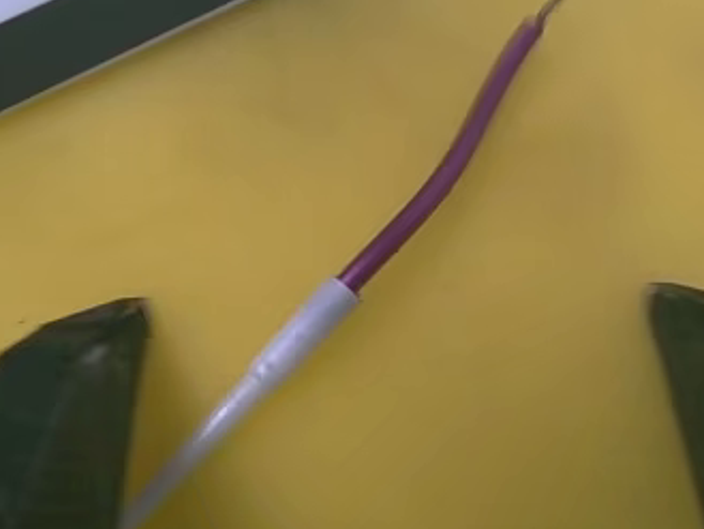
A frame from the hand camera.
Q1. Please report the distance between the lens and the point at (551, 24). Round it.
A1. 13 centimeters

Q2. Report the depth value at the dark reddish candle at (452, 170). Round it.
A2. 11 centimeters

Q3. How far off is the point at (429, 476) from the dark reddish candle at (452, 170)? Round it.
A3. 4 centimeters

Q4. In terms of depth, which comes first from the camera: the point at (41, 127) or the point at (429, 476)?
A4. the point at (429, 476)

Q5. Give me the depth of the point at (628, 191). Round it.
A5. 11 centimeters

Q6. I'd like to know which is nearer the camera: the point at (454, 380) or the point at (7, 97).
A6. the point at (454, 380)

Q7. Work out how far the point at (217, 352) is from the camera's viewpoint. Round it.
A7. 11 centimeters

